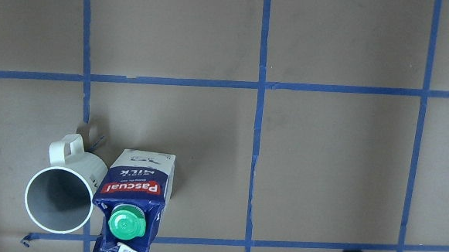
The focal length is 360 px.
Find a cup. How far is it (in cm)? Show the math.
Pixel: (59, 192)
Edges: (42, 228), (86, 152)
Size in the image = sqrt((86 - 42)^2 + (228 - 152)^2) = 88 px
Real size: about 11.3 cm
Distance from the camera = focal length * real size / size in the image = 360 * 11.3 / 88 = 46.2 cm
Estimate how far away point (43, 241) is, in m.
0.543
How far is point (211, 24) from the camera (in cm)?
49.2
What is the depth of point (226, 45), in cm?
49.7
